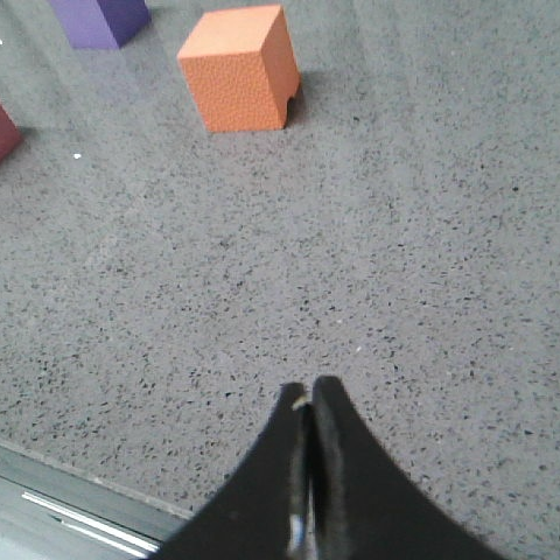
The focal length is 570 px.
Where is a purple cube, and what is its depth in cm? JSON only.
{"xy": [96, 23], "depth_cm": 54.3}
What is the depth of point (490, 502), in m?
0.215
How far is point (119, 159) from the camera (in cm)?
42.6
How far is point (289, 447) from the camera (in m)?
0.086
